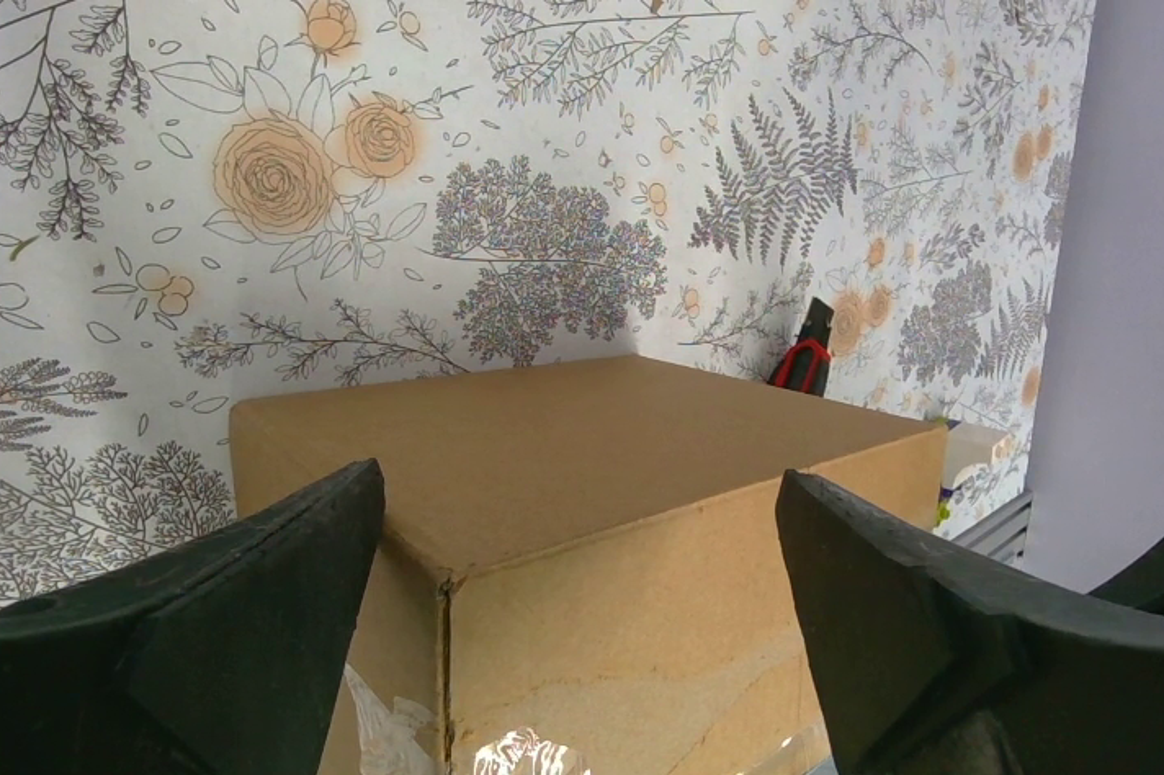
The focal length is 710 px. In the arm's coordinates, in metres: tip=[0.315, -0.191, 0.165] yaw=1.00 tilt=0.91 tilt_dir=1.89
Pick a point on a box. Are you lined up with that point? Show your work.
Box: pixel (577, 638)
Going straight down, the gripper lands at: (370, 398)
Offset right in the picture ≈ -0.005 m, after correcting for the viewing angle (in raw pixels, the point is right of the landing spot)
Offset up in the picture ≈ -0.031 m
Picture right, in the arm's axes = (cos(yaw), sin(yaw)) = (cos(1.00), sin(1.00)) = (0.540, 0.841)
Picture up, in the arm's axes = (-sin(yaw), cos(yaw)) = (-0.841, 0.540)
Move = offset right × picture right + offset up × picture up = -0.005 × (0.540, 0.841) + (-0.031) × (-0.841, 0.540) = (0.023, -0.021) m
Target = tip + move = (0.315, -0.191) + (0.023, -0.021) = (0.338, -0.212) m
Distance to move = √(0.023² + (-0.021)²) = 0.031 m
Lined up (within 0.02 m)? 0.031 ≥ 0.02, so no
